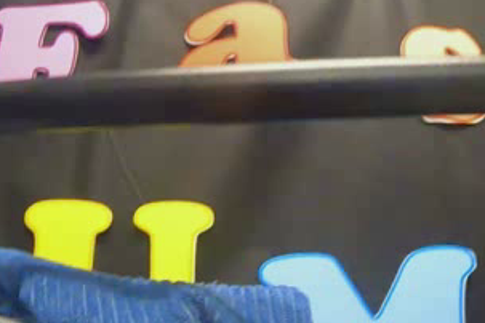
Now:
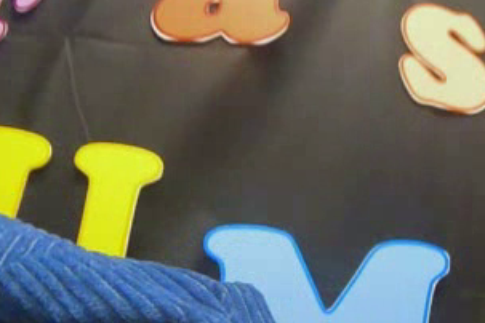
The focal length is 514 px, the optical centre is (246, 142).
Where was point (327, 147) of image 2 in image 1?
[353, 175]
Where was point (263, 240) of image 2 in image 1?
[309, 264]
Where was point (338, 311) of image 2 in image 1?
[384, 315]
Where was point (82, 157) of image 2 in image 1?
[140, 217]
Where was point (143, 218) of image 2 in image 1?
[203, 262]
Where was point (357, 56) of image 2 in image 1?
hidden
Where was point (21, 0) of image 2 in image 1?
[53, 79]
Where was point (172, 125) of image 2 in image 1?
[214, 176]
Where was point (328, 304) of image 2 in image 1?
[375, 310]
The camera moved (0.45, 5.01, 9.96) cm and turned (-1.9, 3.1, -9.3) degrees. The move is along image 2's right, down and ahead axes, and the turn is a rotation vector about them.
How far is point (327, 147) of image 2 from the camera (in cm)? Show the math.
In image 1: (353, 175)
Lens distortion: too large to triangulate
Estimated depth ≈ 73.3 cm
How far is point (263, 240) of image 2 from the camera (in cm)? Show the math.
In image 1: (309, 264)
Lens distortion: too large to triangulate
Estimated depth ≈ 66.9 cm
